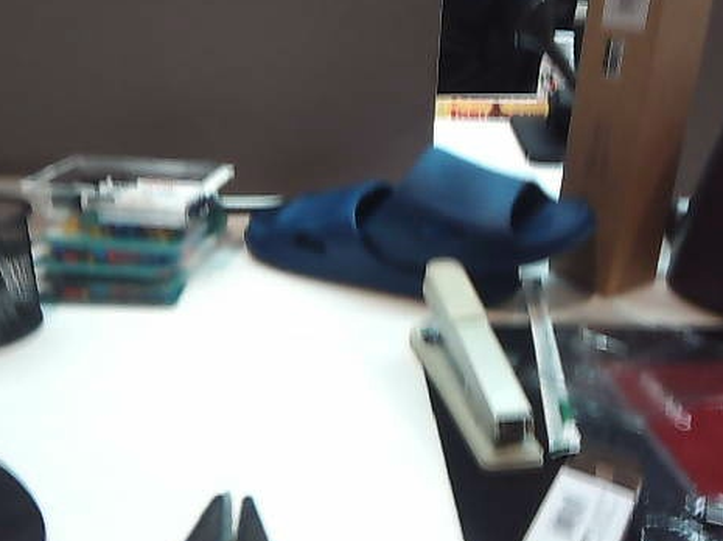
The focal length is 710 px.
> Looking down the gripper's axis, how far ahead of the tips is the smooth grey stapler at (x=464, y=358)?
~28.2 centimeters.
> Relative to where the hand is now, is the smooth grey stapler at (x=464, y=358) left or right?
Right.
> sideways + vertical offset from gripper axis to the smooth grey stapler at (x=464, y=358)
10.8 centimeters right and 21.6 centimeters down.
